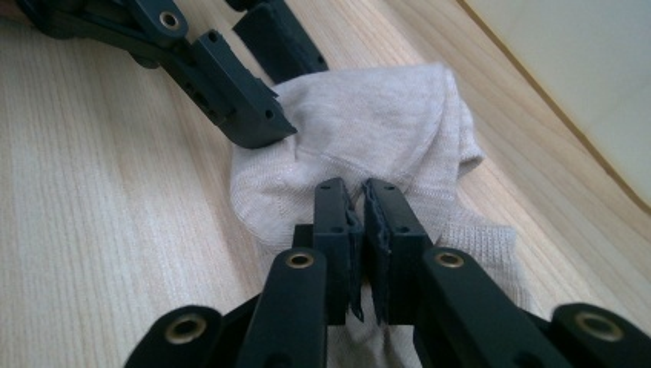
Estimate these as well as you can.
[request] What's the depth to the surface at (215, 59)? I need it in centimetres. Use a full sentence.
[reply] The estimated depth of the surface at (215, 59) from the camera is 9.9 centimeters.
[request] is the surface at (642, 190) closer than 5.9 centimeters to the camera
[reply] No
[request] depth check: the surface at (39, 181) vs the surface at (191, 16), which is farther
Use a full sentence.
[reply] From the camera's viewpoint, the farther of the surface at (39, 181) and the surface at (191, 16) is the surface at (191, 16).
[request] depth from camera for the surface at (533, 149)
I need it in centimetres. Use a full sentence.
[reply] The camera is separated from the surface at (533, 149) by 14.0 centimeters.
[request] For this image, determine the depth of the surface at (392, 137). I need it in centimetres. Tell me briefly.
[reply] The depth of the surface at (392, 137) is 9.4 centimeters.
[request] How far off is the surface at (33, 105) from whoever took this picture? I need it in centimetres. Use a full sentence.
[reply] The surface at (33, 105) lies at roughly 13.8 centimeters from the camera.
